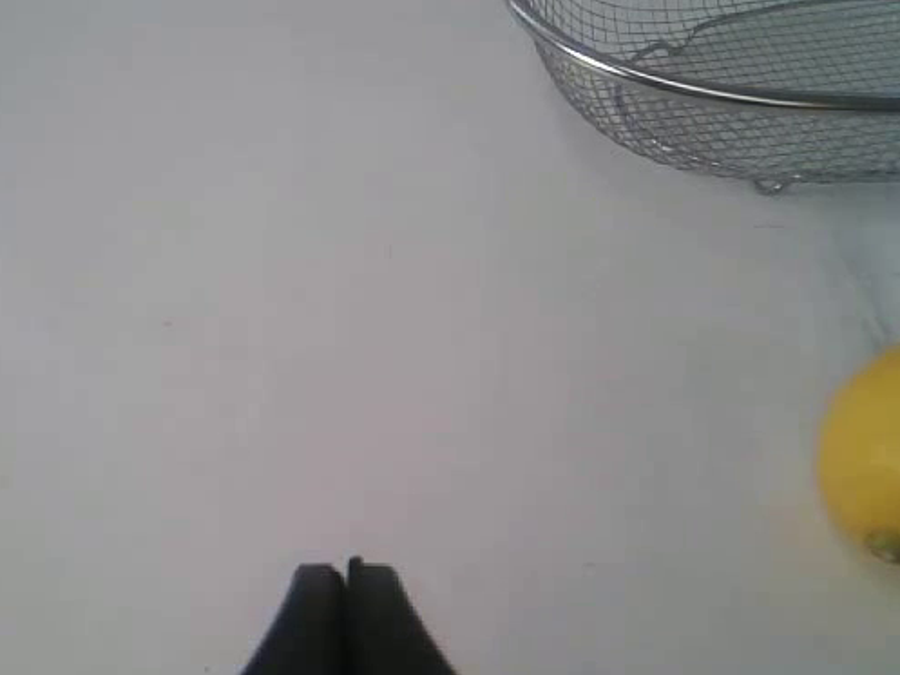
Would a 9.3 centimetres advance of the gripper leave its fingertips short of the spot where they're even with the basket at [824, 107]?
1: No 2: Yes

2

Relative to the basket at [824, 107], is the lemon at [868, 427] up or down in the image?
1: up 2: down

2

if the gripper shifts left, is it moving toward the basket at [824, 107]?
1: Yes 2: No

2

